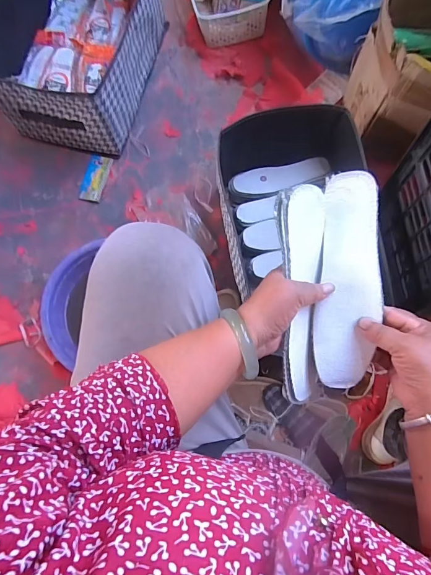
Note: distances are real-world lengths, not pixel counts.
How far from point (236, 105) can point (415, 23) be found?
1.386 feet

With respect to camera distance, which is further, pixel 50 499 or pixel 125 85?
pixel 125 85

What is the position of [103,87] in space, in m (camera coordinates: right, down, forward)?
(-0.224, -0.402, 0.780)

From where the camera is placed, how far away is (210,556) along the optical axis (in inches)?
7.12

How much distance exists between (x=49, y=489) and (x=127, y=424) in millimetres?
73

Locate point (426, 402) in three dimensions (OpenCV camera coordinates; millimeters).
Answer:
(190, 104, 295)

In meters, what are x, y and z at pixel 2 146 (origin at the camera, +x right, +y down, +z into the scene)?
(-0.536, -0.351, 0.973)

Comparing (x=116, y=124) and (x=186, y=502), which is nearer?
(x=186, y=502)

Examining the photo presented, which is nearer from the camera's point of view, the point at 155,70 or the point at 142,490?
the point at 142,490

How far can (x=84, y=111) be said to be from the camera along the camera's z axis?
2.681 ft

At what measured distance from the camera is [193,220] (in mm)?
878

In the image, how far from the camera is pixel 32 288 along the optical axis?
0.88 m

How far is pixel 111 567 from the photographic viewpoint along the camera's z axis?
0.17 metres

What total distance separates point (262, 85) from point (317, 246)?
29.89 inches

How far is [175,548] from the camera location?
0.594 feet

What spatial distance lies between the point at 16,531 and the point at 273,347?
0.25 meters

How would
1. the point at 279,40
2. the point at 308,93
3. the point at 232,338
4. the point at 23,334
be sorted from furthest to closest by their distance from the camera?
the point at 279,40 → the point at 308,93 → the point at 23,334 → the point at 232,338

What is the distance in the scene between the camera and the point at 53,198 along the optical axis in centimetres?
93.5

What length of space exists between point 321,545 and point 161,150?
91.3cm

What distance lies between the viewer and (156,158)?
93.5 centimetres

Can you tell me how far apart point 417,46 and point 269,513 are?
0.91 metres

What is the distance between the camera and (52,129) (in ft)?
2.98

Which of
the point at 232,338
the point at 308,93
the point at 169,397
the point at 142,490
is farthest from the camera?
the point at 308,93
